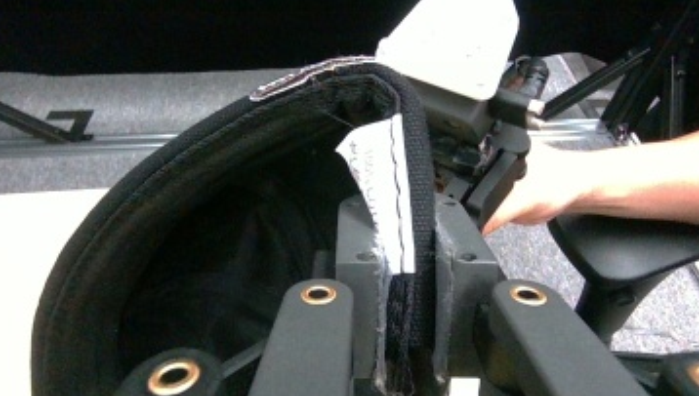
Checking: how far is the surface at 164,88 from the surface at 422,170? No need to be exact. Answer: about 64 inches
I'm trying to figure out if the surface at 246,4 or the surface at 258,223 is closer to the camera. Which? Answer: the surface at 258,223
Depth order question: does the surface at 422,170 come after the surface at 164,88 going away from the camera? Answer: no
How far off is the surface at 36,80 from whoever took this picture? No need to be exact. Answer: about 61 inches
